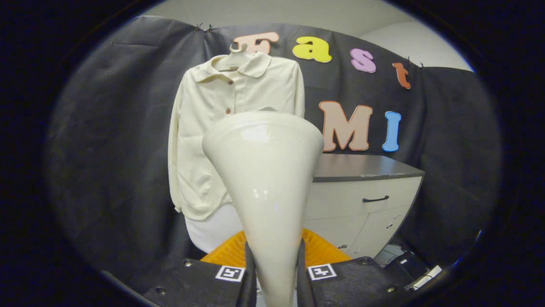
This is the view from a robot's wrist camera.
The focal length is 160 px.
### What's farther from the viewpoint: the shirt @ column 197, row 130 or point column 166, row 115?
point column 166, row 115

### how far away is the shirt @ column 197, row 130 from the black drawer handle @ column 375, row 198
[mm]
613

### Check whether the distance from the camera to the black drawer handle @ column 375, row 198 is below 200 millimeters. Answer yes or no.
No

### Relative to the camera, is point column 216, row 118 nearer than point column 358, row 115? Answer yes or no.
Yes

### What is the distance between the camera and point column 196, row 225? [mm]
438

### Which one is farther, camera-wise: point column 348, row 63 or point column 376, row 222?
point column 348, row 63

